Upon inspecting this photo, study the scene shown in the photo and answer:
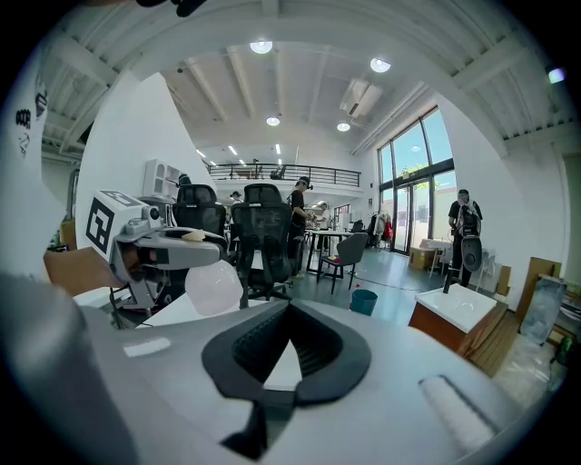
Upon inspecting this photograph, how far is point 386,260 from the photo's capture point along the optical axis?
336.0 cm

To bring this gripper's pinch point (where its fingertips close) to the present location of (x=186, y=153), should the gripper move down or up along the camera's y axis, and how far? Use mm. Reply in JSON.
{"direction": "up", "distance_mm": 1934}

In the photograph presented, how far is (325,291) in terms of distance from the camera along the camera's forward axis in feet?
5.581

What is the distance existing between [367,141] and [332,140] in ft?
5.349

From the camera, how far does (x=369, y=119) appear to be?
4204 millimetres

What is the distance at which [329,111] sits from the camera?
15.226 ft

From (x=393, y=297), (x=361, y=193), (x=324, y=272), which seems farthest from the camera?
(x=361, y=193)

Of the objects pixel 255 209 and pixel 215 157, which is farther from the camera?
pixel 215 157

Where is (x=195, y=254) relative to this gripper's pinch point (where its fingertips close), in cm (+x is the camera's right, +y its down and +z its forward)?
(-10.2, -2.8, 3.1)

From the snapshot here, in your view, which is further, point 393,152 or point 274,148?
point 274,148

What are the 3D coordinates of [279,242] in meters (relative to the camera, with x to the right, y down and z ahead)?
(-0.096, 0.075, 1.093)

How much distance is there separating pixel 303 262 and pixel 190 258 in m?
2.809

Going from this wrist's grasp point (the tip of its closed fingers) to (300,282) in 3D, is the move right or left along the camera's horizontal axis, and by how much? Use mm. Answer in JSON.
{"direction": "right", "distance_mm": 138}

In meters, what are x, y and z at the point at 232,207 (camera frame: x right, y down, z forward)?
(-0.483, -0.210, 1.077)

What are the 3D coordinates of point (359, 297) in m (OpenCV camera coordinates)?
(0.640, 0.610, 1.146)

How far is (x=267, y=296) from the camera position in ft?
4.300

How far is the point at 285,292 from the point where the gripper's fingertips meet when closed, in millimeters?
1690

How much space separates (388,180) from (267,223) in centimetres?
582.6

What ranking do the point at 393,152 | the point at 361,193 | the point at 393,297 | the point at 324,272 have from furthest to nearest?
the point at 361,193 > the point at 393,152 > the point at 324,272 > the point at 393,297

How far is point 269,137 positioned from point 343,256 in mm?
6514

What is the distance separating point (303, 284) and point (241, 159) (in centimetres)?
703.4

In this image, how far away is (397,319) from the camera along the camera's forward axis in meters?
1.111

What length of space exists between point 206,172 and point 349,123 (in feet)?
19.837

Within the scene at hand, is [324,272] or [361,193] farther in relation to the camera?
[361,193]

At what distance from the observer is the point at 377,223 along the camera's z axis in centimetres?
465.9

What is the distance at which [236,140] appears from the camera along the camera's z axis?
18.566ft

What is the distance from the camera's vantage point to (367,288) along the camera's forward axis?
1.849m
